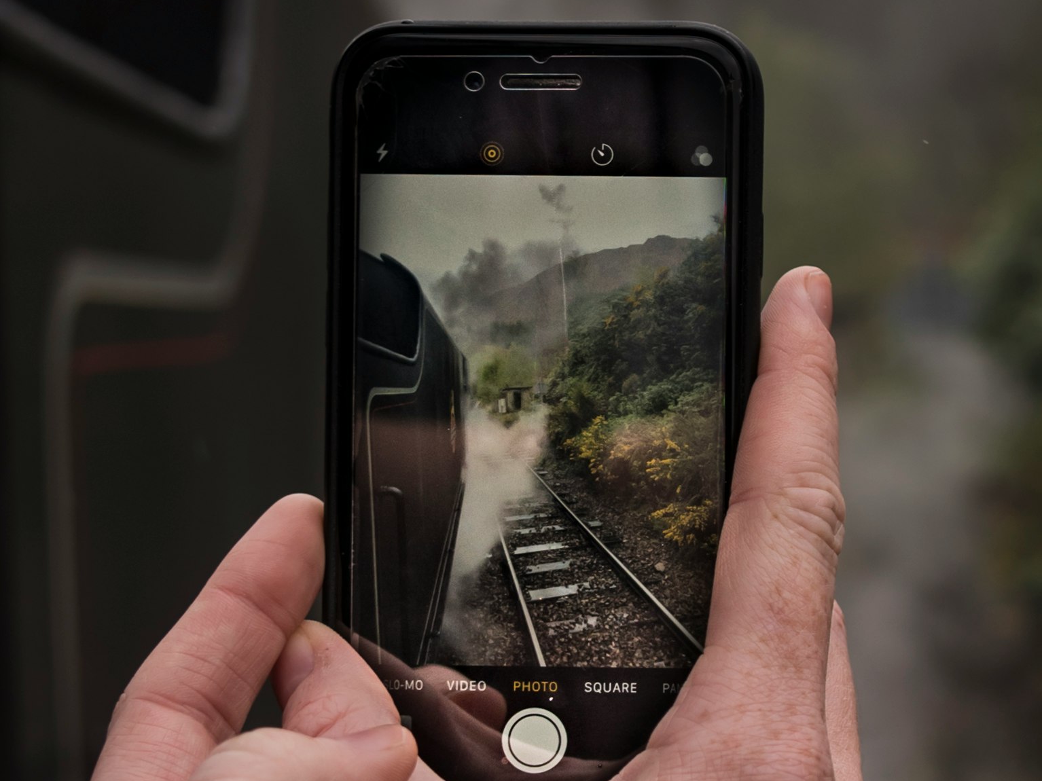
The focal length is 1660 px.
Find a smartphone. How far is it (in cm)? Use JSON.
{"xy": [536, 381], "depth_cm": 26.1}
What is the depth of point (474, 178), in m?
0.267
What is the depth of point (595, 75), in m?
0.268
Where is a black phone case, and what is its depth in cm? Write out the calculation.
Position in the image: (532, 46)
Edges: (327, 407), (729, 34)
Size in pixels = √((729 − 327)² + (407 − 34)²) = 548 px
Physical size ≈ 8.8 cm
Depth = focal length × physical size / size in pixels = 1660 × 8.8 / 548 = 26.7 cm
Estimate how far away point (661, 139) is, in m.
0.266
